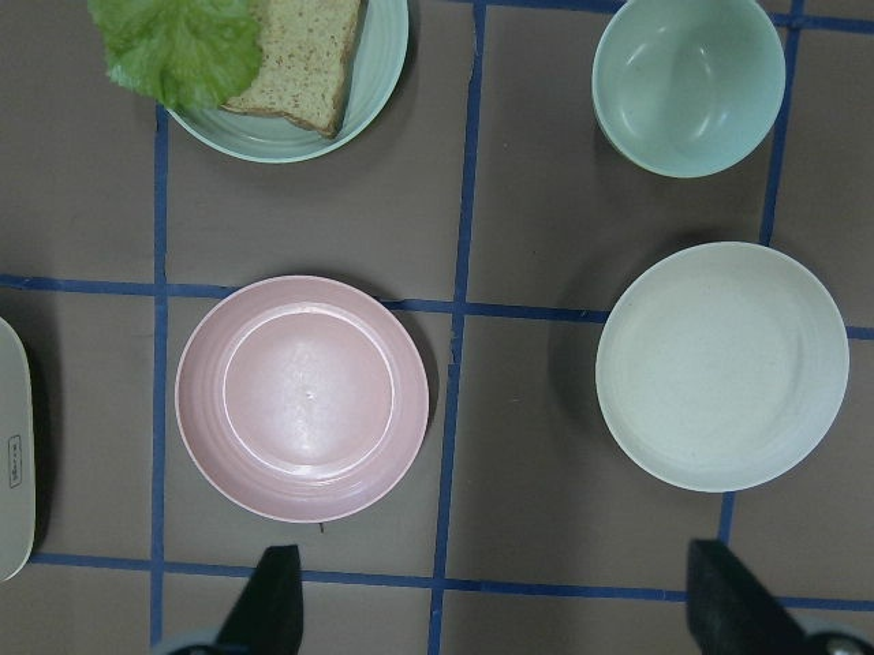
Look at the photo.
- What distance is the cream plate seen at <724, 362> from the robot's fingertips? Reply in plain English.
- About 42.1 centimetres.
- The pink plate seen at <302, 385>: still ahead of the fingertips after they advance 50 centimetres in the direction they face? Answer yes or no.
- no
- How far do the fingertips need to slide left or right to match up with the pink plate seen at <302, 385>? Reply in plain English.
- Maybe 13.0 centimetres left.
